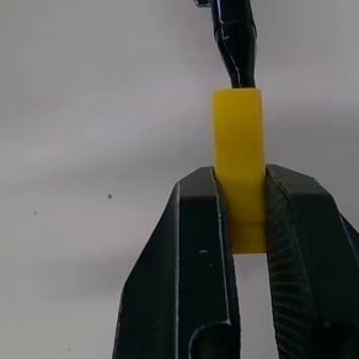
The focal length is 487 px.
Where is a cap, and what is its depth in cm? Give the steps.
Location: (237, 150)
Edges: (237, 89), (242, 254)
Span in the image = √((242 − 237)² + (254 − 89)²) = 165 px
Physical span ≈ 3.2 cm
Distance from the camera = focal length × physical span / span in the image = 487 × 3.2 / 165 = 9.4 cm
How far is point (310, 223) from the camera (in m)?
0.071
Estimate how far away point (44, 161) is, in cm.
19.6
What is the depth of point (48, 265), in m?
0.177
